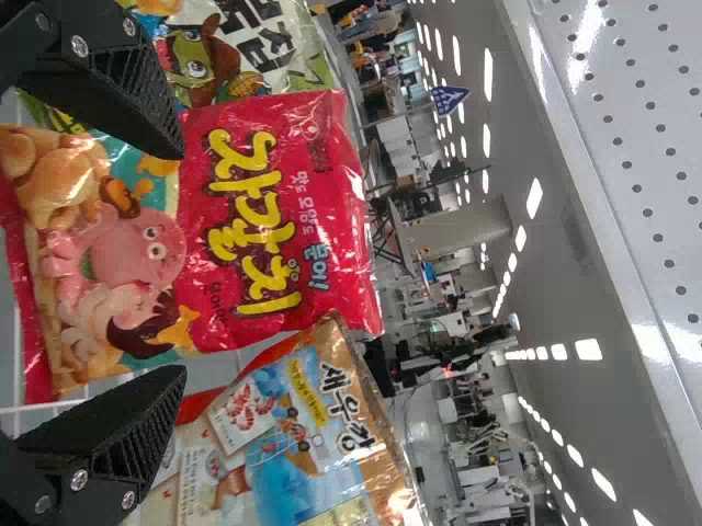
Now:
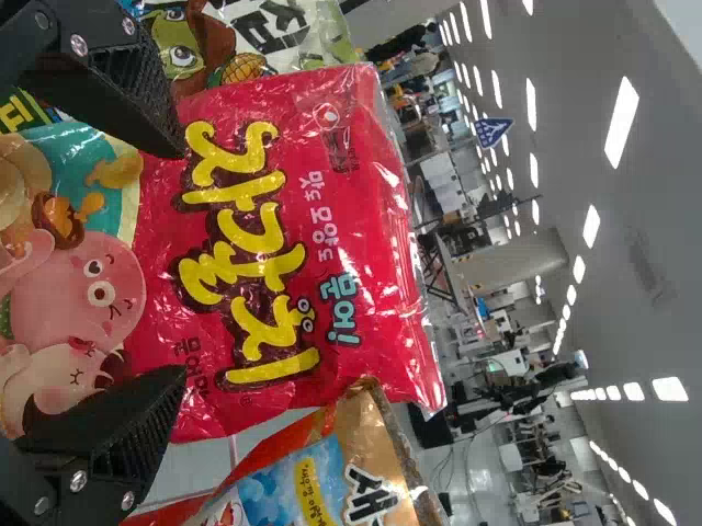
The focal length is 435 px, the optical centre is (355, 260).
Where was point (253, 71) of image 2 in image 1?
[253, 86]
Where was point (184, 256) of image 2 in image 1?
[212, 227]
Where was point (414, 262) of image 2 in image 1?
[366, 236]
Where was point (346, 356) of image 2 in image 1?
[319, 297]
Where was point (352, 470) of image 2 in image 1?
[323, 364]
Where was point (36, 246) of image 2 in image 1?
[105, 215]
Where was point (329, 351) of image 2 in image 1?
[308, 293]
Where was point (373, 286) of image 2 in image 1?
[339, 252]
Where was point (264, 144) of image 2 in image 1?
[266, 149]
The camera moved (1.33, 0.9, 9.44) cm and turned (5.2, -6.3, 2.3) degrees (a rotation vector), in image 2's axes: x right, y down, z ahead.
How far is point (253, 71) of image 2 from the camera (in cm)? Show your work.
Same point in image 1: (253, 86)
Lens distortion: small
With the camera's turn undone = (253, 86) rotated by (-5.2, 6.3, -2.3) degrees = (299, 136)
Parallax in y = 136 - 71 = 65 px
Pixels from centre = 136 - 260 = -124 px
Depth = (focal length × move down - pixels from centre × move ahead) / parallax = (435 × 0.9 - (-124) × 9.44) / 65 = (391.5 - (-1170.56)) / 65 = 1562.06 / 65 = 24.0 cm
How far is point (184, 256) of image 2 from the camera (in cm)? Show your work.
Same point in image 1: (212, 227)
Lens distortion: small
With the camera's turn undone = (212, 227) rotated by (-5.2, 6.3, -2.3) degrees = (263, 272)
Parallax in x = 263 - 184 = 79 px
Pixels from centre = 263 - 355 = -92 px
Depth = (focal length × move right - pixels from centre × move ahead) / parallax = (435 × 1.33 - (-92) × 9.44) / 79 = (578.55 - (-868.48)) / 79 = 1447.03 / 79 = 18.3 cm
